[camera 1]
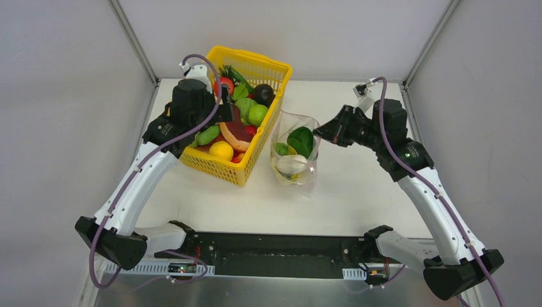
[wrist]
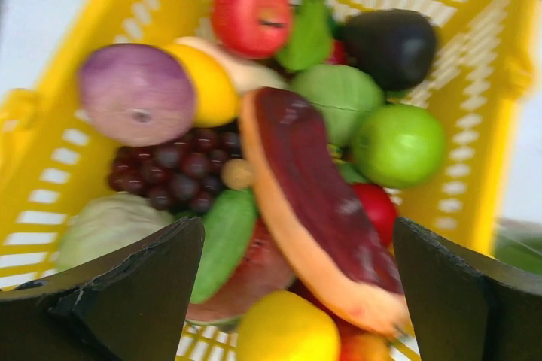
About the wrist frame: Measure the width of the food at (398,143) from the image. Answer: ~85 mm
